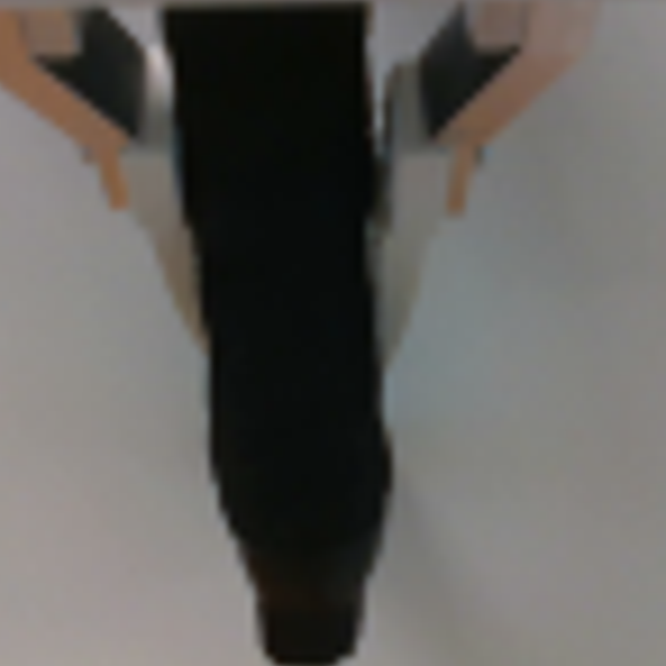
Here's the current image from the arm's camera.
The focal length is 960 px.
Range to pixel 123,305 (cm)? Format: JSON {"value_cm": 28.4}
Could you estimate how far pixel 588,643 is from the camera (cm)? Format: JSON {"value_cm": 30.9}
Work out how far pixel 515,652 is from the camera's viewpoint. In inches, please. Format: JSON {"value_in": 12.2}
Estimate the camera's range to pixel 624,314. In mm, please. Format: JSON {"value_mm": 287}
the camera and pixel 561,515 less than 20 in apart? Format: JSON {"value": true}
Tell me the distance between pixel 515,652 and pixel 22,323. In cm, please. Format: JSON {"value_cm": 18.4}
